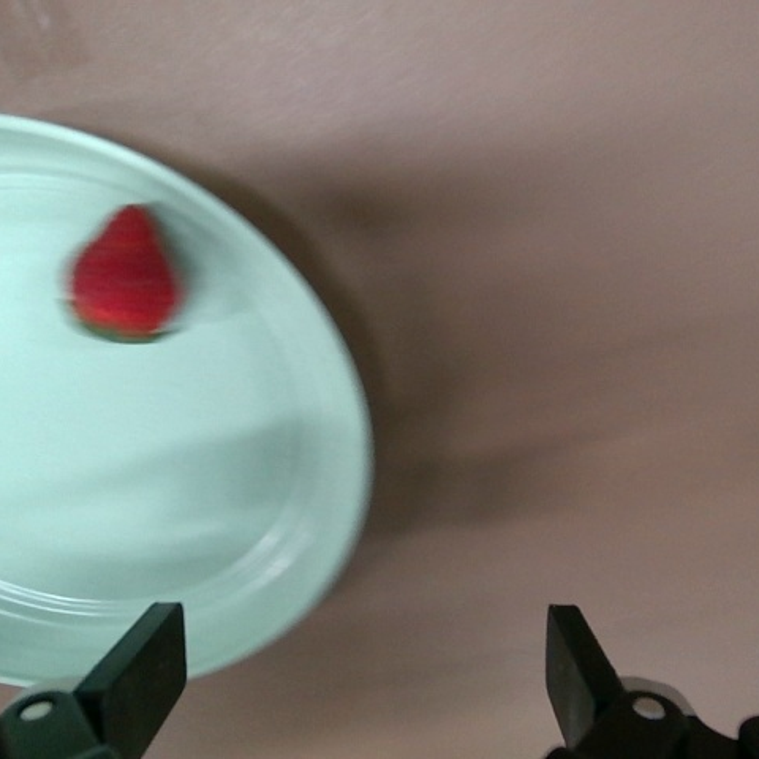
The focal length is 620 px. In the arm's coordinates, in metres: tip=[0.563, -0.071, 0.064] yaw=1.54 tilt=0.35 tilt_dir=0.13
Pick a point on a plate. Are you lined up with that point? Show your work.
Plate: pixel (87, 478)
Spot straight below the gripper: (367, 516)
Error right in the picture ≈ -0.099 m
Error up in the picture ≈ 0.007 m
Picture right, in the arm's axes = (cos(yaw), sin(yaw)) = (cos(1.54), sin(1.54)) = (0.031, 1.000)
Picture up, in the arm's axes = (-sin(yaw), cos(yaw)) = (-1.000, 0.031)
Move = error right × picture right + error up × picture up = -0.099 × (0.031, 1.000) + 0.007 × (-1.000, 0.031) = (-0.010, -0.099) m
New position = tip + move = (0.563, -0.071) + (-0.010, -0.099) = (0.553, -0.170) m
Distance to move = √((-0.010)² + (-0.099)²) = 0.100 m
Lined up (within 0.02 m)? 0.100 ≥ 0.02, so no
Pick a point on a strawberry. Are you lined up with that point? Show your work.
Strawberry: pixel (125, 288)
Spot straight below the gripper: (367, 516)
Error right in the picture ≈ -0.063 m
Error up in the picture ≈ 0.081 m
Picture right, in the arm's axes = (cos(yaw), sin(yaw)) = (cos(1.54), sin(1.54)) = (0.031, 1.000)
Picture up, in the arm's axes = (-sin(yaw), cos(yaw)) = (-1.000, 0.031)
Move = error right × picture right + error up × picture up = -0.063 × (0.031, 1.000) + 0.081 × (-1.000, 0.031) = (-0.083, -0.060) m
New position = tip + move = (0.563, -0.071) + (-0.083, -0.060) = (0.480, -0.131) m
Distance to move = √((-0.083)² + (-0.060)²) = 0.102 m
Lined up (within 0.02 m)? 0.102 ≥ 0.02, so no
